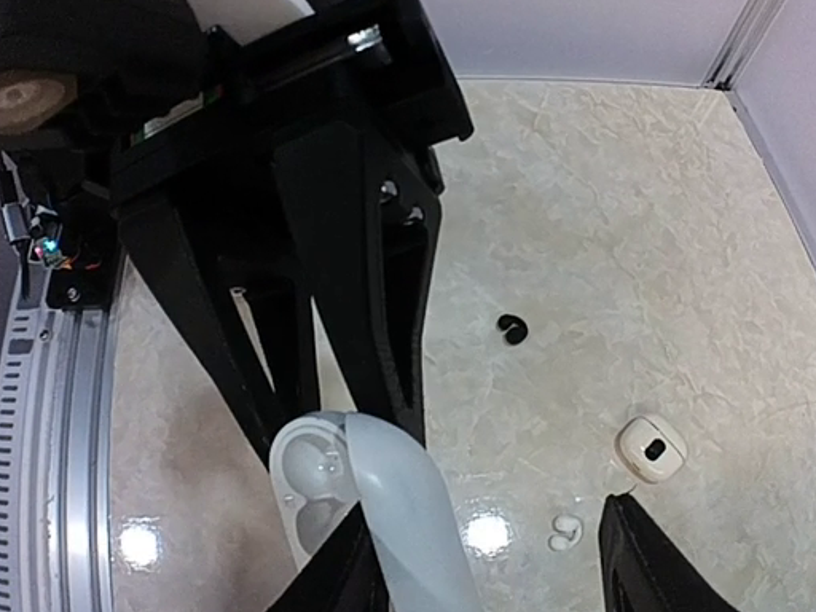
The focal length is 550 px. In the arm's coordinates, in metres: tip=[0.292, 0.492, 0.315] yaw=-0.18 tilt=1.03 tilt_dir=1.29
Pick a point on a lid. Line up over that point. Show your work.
Lid: at (404, 509)
Where the gripper would land: (421, 551)
Offset right in the picture ~ -0.017 m
Offset up in the picture ~ 0.001 m
Picture right, in the arm's axes = (cos(yaw), sin(yaw)) = (cos(-0.18), sin(-0.18)) = (0.984, -0.179)
Picture up, in the arm's axes = (-sin(yaw), cos(yaw)) = (0.179, 0.984)
Move = offset right * picture right + offset up * picture up = -0.017 * (0.984, -0.179) + 0.001 * (0.179, 0.984) = (-0.017, 0.004) m
Goal = tip + move = (0.292, 0.492) + (-0.017, 0.004) = (0.275, 0.496) m
Distance to move = sqrt((-0.017)**2 + 0.004**2) = 0.017 m
Already lined up (within 0.02 m)? 0.017 < 0.02, so yes
